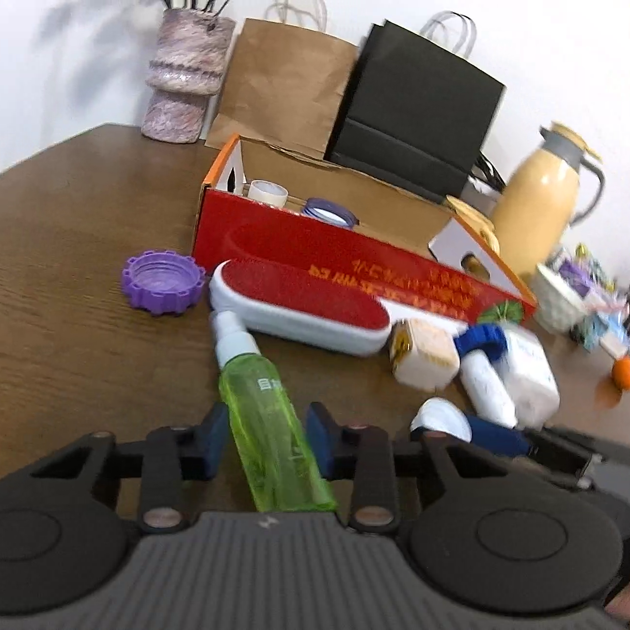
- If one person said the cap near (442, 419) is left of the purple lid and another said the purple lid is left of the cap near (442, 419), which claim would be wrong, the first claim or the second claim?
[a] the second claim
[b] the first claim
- b
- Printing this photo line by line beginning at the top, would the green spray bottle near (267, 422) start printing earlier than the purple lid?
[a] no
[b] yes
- a
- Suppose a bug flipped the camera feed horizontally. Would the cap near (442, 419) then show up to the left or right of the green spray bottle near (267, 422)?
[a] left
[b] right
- a
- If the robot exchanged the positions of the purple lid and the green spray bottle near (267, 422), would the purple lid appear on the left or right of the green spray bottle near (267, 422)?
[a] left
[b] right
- b
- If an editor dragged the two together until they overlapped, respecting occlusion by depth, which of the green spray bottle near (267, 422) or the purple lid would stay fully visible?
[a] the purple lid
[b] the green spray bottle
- b
